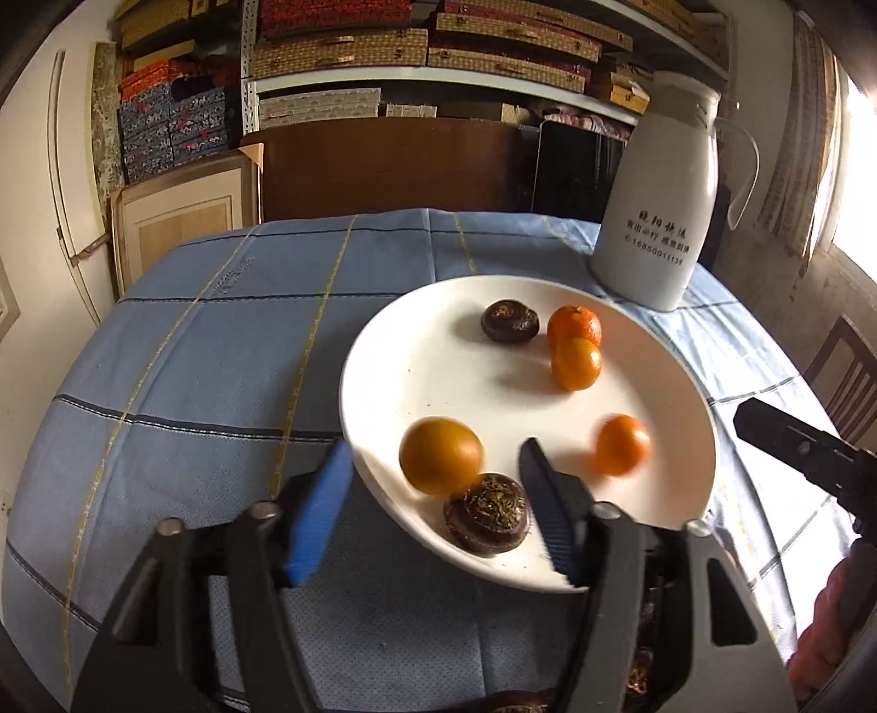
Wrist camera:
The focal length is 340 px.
Query: Gust hitting the white thermos jug on its outward-facing side: would it move left or right in the photo?
Result: Left
Query: Reading the objects left to right like words in a sentence, does the dark chestnut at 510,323 come after or before the white thermos jug?
Result: Before
Query: Which way must the camera pan, right or left, for the orange fruit at 576,362 to arrive at the middle of the frame?
Result: Right
